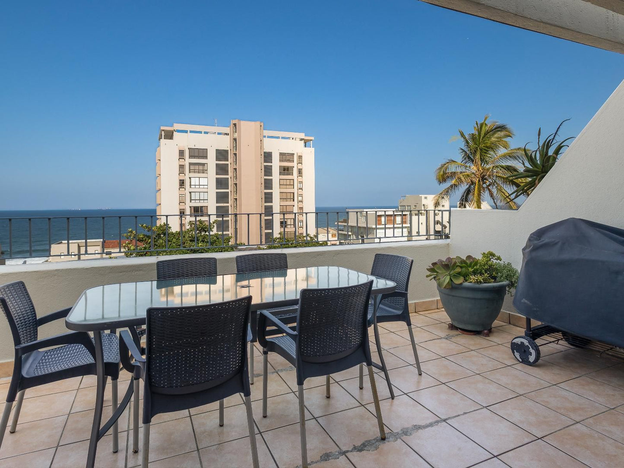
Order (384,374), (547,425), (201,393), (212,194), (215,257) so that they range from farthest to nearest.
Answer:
(212,194) → (215,257) → (384,374) → (547,425) → (201,393)

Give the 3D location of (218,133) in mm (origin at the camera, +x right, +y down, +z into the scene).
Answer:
(-10017, -10828, 38625)

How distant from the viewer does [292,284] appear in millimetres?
2504

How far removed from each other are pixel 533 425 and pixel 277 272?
77.0 inches

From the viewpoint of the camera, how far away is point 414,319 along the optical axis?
412 centimetres

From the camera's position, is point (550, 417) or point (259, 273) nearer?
point (550, 417)

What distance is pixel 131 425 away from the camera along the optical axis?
2084mm

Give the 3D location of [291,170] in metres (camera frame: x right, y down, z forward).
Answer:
(-2.25, -7.06, 39.88)

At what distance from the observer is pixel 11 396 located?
1.67 metres

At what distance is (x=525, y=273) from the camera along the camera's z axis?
2.79 m

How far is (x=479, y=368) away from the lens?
111 inches

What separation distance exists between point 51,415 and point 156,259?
1.45m

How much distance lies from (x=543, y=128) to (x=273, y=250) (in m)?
3.01

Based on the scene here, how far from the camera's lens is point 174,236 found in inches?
237

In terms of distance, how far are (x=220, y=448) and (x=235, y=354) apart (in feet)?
2.04

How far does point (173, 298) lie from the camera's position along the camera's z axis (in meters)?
2.14

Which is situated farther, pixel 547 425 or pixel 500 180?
pixel 500 180

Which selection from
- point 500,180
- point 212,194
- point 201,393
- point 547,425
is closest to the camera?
point 201,393

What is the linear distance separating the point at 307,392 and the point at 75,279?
7.04ft

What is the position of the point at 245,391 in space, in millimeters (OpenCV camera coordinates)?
(-302, 715, 1633)

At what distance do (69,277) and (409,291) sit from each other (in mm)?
3479

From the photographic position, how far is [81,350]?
2033mm

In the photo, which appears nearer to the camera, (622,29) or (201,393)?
(201,393)
